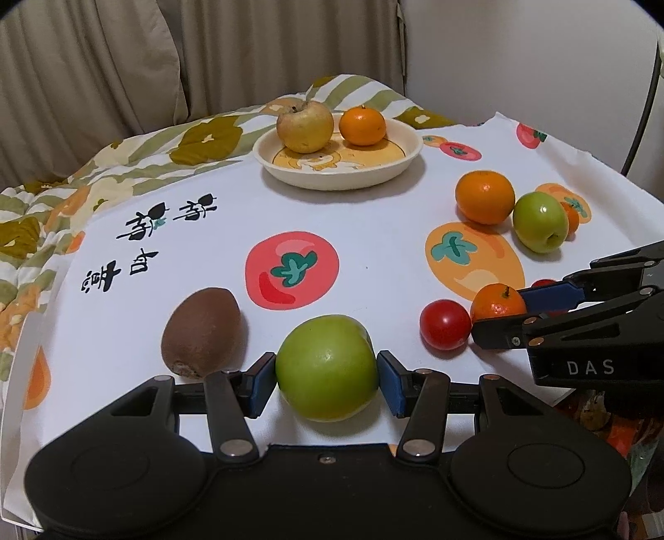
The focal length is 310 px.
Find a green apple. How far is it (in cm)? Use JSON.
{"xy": [325, 376], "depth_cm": 12.4}
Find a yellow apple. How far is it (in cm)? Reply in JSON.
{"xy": [304, 127], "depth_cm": 32.7}
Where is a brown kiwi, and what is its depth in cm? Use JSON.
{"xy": [202, 332], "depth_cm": 16.8}
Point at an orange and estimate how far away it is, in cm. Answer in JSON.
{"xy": [362, 126], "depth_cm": 34.4}
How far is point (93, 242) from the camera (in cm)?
30.4
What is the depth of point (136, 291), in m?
0.241
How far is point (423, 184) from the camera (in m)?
0.315
